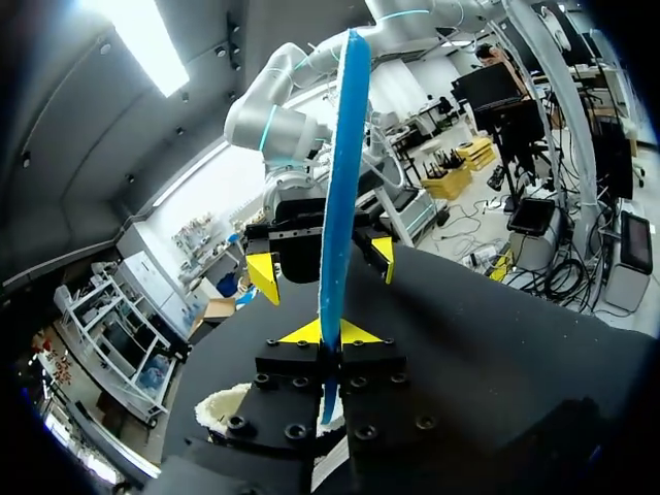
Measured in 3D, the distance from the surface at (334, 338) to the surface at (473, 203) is 2.02 meters.
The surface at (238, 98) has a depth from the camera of 3.46 meters.
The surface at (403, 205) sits 1.67 meters from the camera.
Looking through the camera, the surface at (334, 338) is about 0.09 meters away.
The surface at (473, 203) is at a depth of 1.62 meters.
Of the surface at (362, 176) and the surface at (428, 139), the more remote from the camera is the surface at (428, 139).
